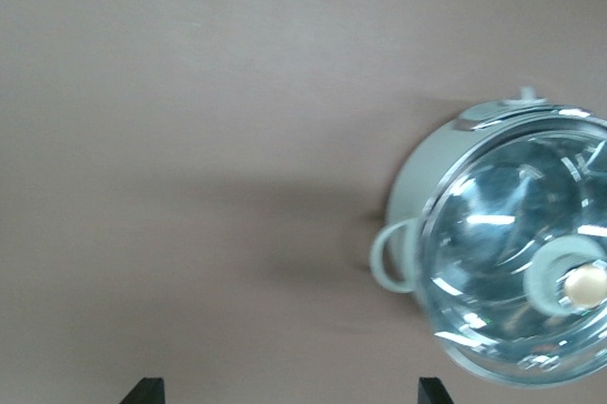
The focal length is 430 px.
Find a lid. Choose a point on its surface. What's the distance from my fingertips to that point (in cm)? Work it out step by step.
Where the fingertips would meet: pixel (292, 387), depth ~ 16.4 cm
Lid: pixel (494, 254), depth ~ 48.1 cm
Forward = object depth - fingertip depth = 48.1 - 16.4 = 31.7 cm
Right of the fingertips ~ 20.6 cm
Down from the fingertips ~ -2.9 cm
Distance = sqrt(forward**2 + right**2 + down**2) = sqrt(31.7**2 + 20.6**2 + (-2.9)**2) = 37.9 cm
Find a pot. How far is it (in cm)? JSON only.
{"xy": [422, 191], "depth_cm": 38.9}
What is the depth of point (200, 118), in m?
0.466
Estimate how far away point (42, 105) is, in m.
0.452
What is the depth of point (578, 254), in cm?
33.8
